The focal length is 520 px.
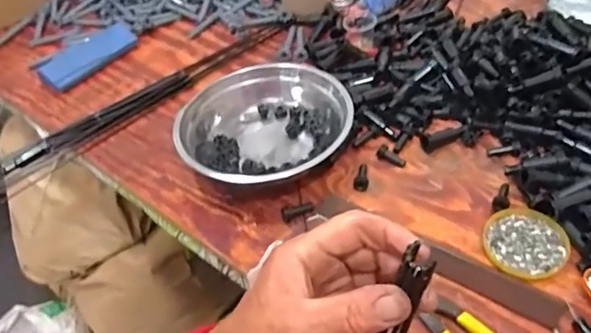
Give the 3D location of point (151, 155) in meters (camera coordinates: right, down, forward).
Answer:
(-0.196, -0.015, 0.718)

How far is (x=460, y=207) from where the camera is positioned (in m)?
0.604

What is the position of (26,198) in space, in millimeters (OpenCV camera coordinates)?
(-549, 64, 1085)

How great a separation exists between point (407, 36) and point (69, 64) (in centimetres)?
55.5

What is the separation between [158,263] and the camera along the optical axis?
1087mm

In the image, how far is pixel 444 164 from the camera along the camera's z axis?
0.656 meters

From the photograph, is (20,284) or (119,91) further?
(20,284)

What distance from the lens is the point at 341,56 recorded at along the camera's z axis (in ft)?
2.640

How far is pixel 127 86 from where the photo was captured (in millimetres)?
843

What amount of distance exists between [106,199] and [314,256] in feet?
2.593

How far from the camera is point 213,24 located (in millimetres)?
943

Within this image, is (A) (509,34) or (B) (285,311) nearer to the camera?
(B) (285,311)

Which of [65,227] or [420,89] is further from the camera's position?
[65,227]

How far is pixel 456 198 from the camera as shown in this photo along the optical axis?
0.613 meters

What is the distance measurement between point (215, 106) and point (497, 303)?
44.8 centimetres

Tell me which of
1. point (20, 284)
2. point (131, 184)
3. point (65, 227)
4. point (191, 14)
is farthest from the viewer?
point (20, 284)

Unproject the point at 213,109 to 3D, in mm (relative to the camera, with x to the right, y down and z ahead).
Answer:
(-117, -82, 749)

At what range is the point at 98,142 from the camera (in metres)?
0.758

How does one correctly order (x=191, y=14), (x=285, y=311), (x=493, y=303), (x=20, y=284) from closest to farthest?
(x=285, y=311) → (x=493, y=303) → (x=191, y=14) → (x=20, y=284)

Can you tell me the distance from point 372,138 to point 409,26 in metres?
0.266

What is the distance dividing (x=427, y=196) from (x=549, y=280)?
15.9cm

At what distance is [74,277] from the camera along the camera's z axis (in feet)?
3.798

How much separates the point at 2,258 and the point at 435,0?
1566 mm
